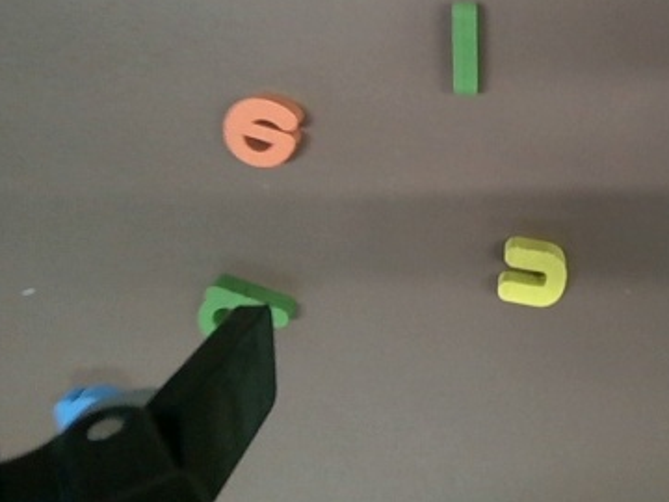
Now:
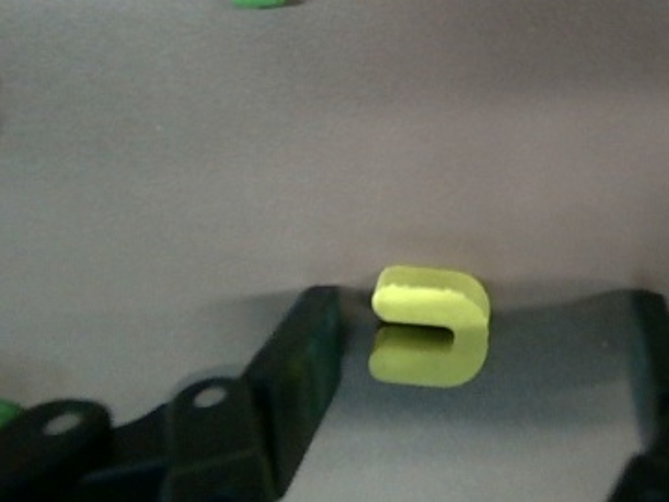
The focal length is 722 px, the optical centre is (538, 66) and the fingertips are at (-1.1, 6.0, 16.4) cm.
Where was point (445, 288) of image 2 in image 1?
[545, 251]
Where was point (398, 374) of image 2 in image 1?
[513, 297]
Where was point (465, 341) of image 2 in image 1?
[552, 281]
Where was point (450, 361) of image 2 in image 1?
[543, 291]
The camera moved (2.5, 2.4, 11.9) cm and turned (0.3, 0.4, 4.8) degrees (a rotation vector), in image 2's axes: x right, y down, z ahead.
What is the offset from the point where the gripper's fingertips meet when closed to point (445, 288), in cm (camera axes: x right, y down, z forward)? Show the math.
In image 1: (545, 251)
Lens distortion: small
Corrected for the turn = (545, 251) rotated by (-0.3, -0.4, -4.8) degrees = (556, 254)
Shift in x = 556 - 445 = 111 px
Pixels from centre = 556 - 538 = 18 px
Depth = (focal length * move right - pixels from centre * move ahead) / shift = (722 * 2.5 - 18 * 11.9) / 111 = (1805 - 214.2) / 111 = 1590.8 / 111 = 14.3 cm
Right of the camera = (x - centre x) * depth / focal length = (445 - 538) * 14.3 / 722 = -1.8 cm
Down from the camera = (y - centre y) * depth / focal length = (288 - 66) * 14.3 / 722 = 4.4 cm
From the fingertips = (right, down, depth) - fingertips = (-1.8, 4.4, 14.3) - (-1.1, 6.0, 16.4) = (-0.7, -1.6, -2.1) cm
Between the fingers? maybe
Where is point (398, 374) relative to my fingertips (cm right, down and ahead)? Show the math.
In image 1: (513, 297)
Lens distortion: small
Corrected for the turn = (513, 297) rotated by (-0.3, -0.4, -4.8) degrees = (528, 303)
Shift in x = 528 - 398 = 130 px
Pixels from centre = 528 - 538 = -10 px
Depth = (focal length * move right - pixels from centre * move ahead) / shift = (722 * 2.5 - (-10) * 11.9) / 130 = (1805 - (-119)) / 130 = 1924 / 130 = 14.8 cm
Right of the camera = (x - centre x) * depth / focal length = (398 - 538) * 14.8 / 722 = -2.9 cm
Down from the camera = (y - centre y) * depth / focal length = (374 - 66) * 14.8 / 722 = 6.3 cm
From the fingertips = (right, down, depth) - fingertips = (-2.9, 6.3, 14.8) - (-1.1, 6.0, 16.4) = (-1.8, 0.3, -1.6) cm
Between the fingers? yes
